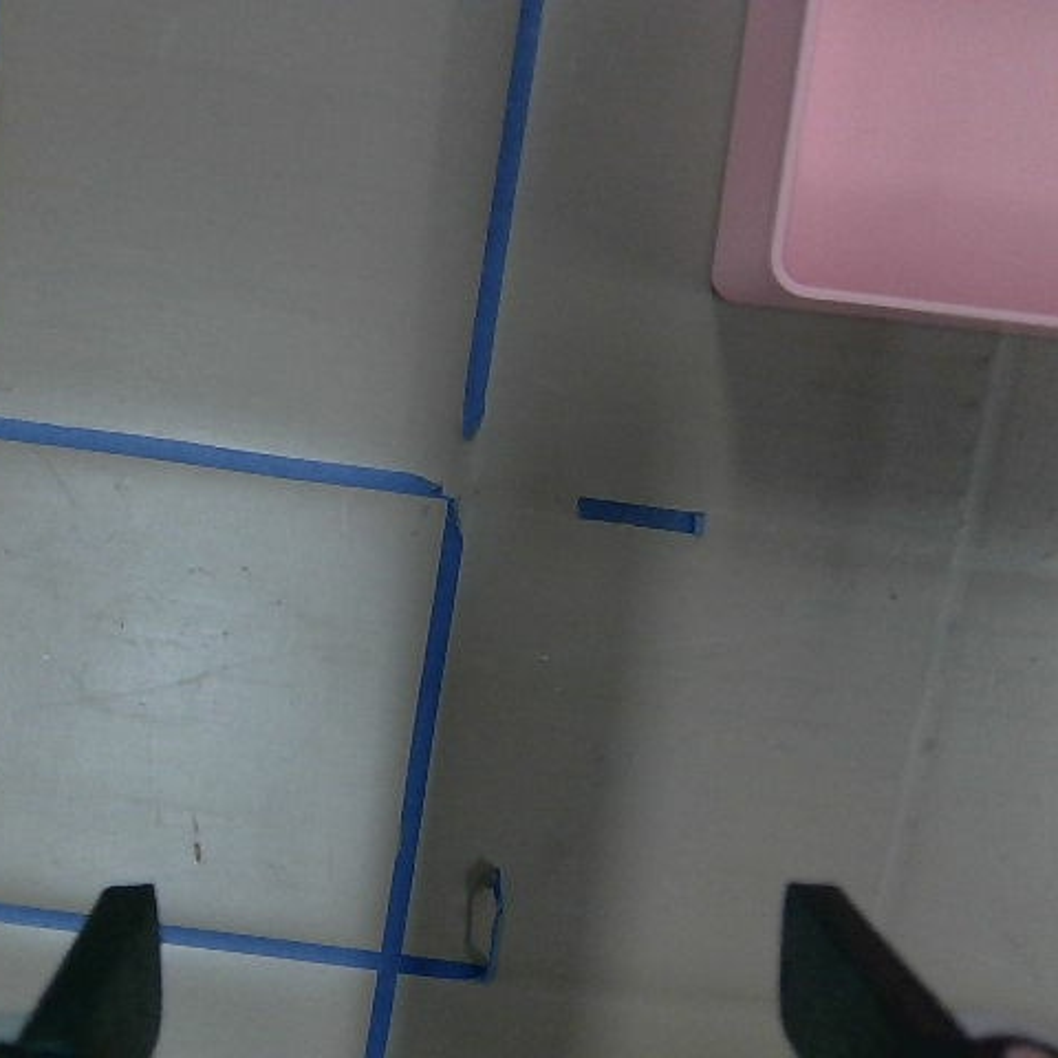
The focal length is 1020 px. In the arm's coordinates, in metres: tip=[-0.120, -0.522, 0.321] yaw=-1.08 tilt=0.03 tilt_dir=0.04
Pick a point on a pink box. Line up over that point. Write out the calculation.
Pink box: pixel (913, 164)
Going straight down, the gripper lands at: (420, 594)
Offset right in the picture ≈ 0.227 m
Offset up in the picture ≈ 0.194 m
Picture right, in the arm's axes = (cos(yaw), sin(yaw)) = (cos(-1.08), sin(-1.08)) = (0.471, -0.882)
Picture up, in the arm's axes = (-sin(yaw), cos(yaw)) = (0.882, 0.471)
Move = offset right * picture right + offset up * picture up = 0.227 * (0.471, -0.882) + 0.194 * (0.882, 0.471) = (0.278, -0.109) m
New position = tip + move = (-0.120, -0.522) + (0.278, -0.109) = (0.158, -0.631) m
Length of the move = sqrt(0.278^2 + (-0.109)^2) = 0.299 m
Lined up to begin with (within 0.02 m)? 0.299 >= 0.02, so no
